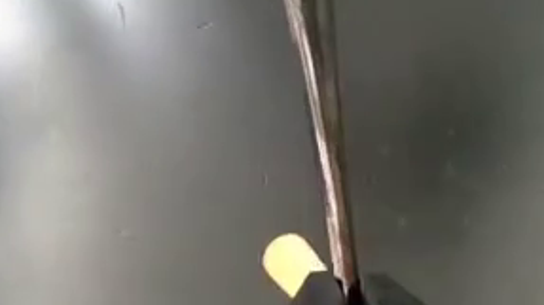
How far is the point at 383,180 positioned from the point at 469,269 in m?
0.05

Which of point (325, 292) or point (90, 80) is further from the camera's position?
point (90, 80)

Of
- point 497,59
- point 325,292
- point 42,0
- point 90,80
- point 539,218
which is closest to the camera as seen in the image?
point 325,292

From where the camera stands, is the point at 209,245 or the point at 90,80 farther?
the point at 90,80

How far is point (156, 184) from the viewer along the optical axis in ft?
0.93

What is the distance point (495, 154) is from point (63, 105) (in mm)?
223

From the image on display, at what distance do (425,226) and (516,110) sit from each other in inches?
2.19

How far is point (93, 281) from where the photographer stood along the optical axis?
0.27m

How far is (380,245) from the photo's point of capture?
22.8 cm

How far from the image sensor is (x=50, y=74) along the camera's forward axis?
0.35m

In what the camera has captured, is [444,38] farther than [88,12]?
No

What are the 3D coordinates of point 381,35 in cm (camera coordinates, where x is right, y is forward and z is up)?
(4.8, 27.2, 5.0)

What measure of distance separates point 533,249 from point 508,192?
0.02 m

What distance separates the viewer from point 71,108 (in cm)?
33.1

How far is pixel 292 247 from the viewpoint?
0.24 metres

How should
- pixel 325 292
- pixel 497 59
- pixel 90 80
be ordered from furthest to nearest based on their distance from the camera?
1. pixel 90 80
2. pixel 497 59
3. pixel 325 292

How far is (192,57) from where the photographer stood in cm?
31.2

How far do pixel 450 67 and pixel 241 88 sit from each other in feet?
0.31

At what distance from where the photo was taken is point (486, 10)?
256mm

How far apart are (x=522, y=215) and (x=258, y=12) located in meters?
0.16

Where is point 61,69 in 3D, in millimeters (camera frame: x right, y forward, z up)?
(-116, 349, 45)

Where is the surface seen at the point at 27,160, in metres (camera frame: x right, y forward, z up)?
(-0.127, 0.326, -0.005)

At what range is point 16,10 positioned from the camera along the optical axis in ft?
1.29
